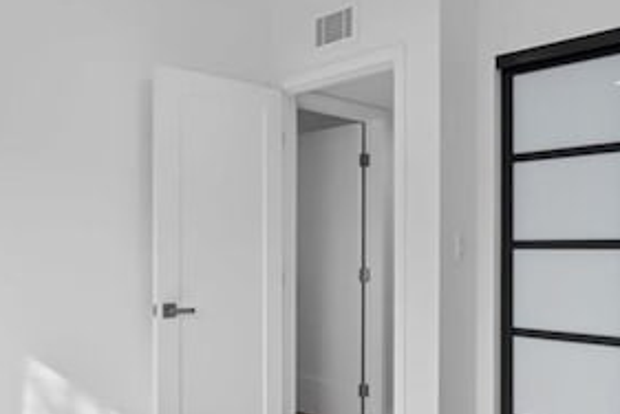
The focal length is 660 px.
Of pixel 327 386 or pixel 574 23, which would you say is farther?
pixel 327 386

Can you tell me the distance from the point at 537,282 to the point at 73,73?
240 centimetres

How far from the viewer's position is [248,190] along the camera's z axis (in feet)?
11.9

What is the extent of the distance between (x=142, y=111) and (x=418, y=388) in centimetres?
193

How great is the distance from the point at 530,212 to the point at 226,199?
1.53 meters

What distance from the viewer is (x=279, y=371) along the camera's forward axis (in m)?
3.75

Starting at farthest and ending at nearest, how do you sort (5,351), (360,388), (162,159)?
(360,388), (162,159), (5,351)

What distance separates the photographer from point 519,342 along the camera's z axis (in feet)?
10.6

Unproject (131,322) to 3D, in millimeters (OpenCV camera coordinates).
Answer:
(-903, 587, 3251)

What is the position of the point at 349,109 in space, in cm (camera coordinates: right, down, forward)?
(24, -62, 437)

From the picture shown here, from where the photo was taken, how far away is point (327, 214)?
5.03 metres

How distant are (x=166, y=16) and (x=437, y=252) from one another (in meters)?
1.86

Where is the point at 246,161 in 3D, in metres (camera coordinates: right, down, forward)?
(-0.36, -0.24, 3.63)

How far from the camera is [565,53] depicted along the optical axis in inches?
122

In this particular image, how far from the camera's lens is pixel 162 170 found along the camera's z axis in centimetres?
329

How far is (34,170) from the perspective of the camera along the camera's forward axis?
2957 mm

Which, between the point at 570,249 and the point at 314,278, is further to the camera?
the point at 314,278

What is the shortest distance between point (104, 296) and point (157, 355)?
0.39m

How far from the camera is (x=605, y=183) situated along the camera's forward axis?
299cm

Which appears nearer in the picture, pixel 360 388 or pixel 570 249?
pixel 570 249

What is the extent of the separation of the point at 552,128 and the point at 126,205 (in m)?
2.07

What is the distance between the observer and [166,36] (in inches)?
139

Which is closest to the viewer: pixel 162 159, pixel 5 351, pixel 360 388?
pixel 5 351
